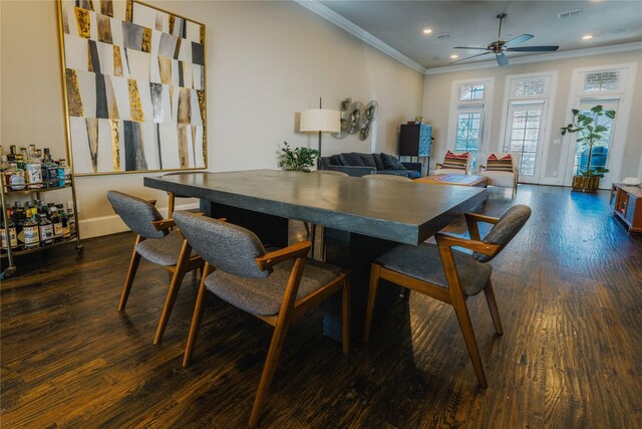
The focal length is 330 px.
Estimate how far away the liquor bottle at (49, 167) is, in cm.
247.5
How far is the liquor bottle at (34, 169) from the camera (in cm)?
235.0
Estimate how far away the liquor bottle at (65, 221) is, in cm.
258.2
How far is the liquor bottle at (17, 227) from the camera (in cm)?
231.4
